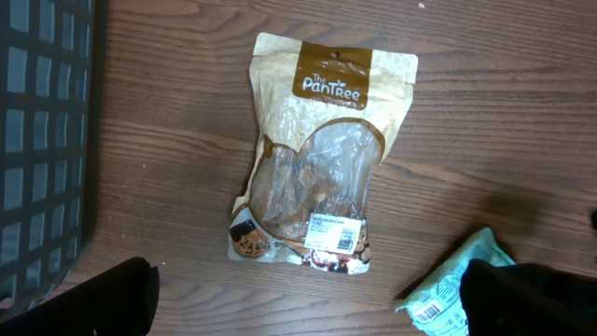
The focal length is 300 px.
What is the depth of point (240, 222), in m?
0.298
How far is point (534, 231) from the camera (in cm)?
33.5
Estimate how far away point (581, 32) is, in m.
0.312
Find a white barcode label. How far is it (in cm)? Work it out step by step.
Pixel: (430, 311)
Edge pixels: (418, 319), (439, 305)
Apparent size = √((439 − 418)² + (319 − 305)²) = 25 px
Actual size ≈ 2.7 cm
Distance from the camera = focal length × actual size / apparent size = 300 × 2.7 / 25 = 32.4 cm
